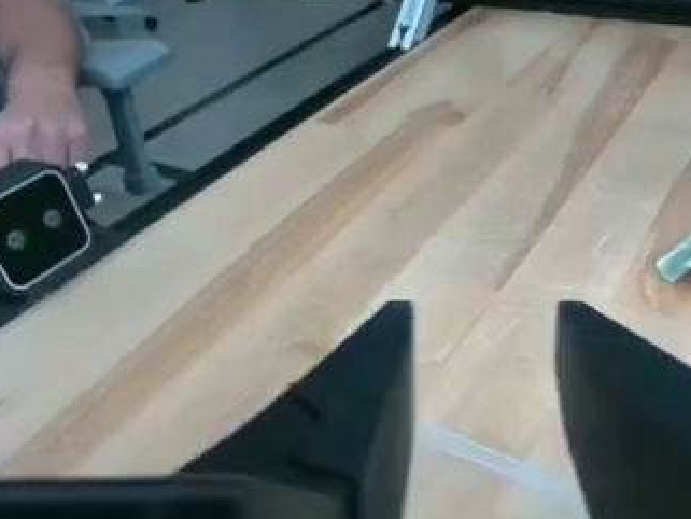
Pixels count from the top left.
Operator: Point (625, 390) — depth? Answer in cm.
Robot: ~7.4cm
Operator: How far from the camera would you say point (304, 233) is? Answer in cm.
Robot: ~35.0cm
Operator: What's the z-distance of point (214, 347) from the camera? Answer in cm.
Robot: ~29.7cm
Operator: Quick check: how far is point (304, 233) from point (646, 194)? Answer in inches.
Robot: ~6.7in
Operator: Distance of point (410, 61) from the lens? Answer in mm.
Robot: ~510mm
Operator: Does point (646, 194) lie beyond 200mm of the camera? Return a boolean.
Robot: true
